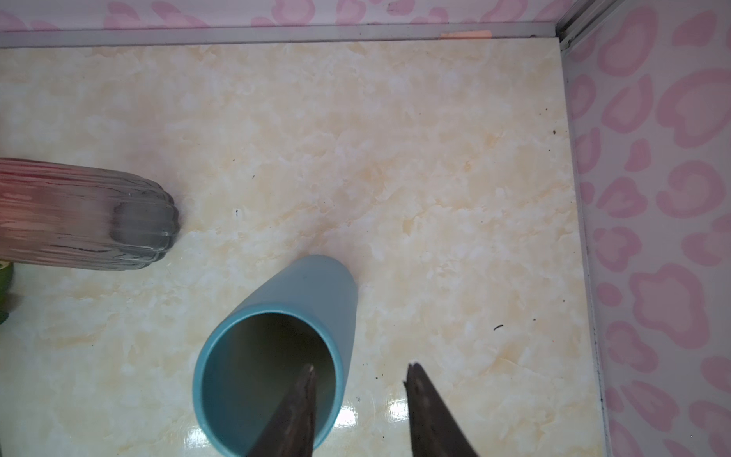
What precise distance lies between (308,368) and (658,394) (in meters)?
0.490

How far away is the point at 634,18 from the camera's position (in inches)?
13.34

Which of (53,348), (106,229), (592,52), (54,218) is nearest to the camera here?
(54,218)

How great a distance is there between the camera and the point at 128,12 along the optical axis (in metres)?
0.334

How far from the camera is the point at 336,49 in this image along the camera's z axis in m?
0.358

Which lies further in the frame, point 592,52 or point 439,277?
point 592,52

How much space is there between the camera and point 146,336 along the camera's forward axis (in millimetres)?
314

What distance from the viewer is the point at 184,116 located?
337 millimetres

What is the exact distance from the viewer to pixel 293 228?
0.337m

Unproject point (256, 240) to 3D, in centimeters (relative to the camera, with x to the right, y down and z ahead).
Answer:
(-14.0, 1.4, 33.3)

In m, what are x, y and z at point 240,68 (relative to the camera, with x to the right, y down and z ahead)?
(-0.167, -0.200, 0.347)

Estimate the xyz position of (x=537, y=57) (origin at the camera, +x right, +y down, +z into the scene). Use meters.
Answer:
(0.246, -0.229, 0.380)

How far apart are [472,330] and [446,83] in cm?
31.7

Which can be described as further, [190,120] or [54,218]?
[190,120]

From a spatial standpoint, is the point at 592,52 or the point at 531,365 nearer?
the point at 531,365

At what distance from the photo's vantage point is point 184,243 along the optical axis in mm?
325

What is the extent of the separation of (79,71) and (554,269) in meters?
0.671

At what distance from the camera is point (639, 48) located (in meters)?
0.337

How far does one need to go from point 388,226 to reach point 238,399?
9.69 inches

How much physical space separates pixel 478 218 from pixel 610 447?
38.5cm

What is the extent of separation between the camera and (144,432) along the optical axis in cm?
30.7

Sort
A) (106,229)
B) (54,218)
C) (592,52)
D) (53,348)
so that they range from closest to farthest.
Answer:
(54,218) → (106,229) → (53,348) → (592,52)

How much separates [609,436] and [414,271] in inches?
15.31
